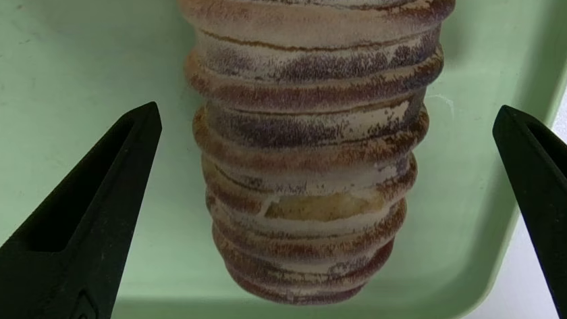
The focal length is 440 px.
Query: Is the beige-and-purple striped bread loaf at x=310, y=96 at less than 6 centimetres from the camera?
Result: No
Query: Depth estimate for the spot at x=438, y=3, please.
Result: Approx. 10 centimetres
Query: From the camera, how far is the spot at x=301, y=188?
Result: Approx. 12 centimetres
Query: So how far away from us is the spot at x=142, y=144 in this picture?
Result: Approx. 10 centimetres
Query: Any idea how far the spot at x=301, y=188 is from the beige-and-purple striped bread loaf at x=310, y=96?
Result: Approx. 3 centimetres
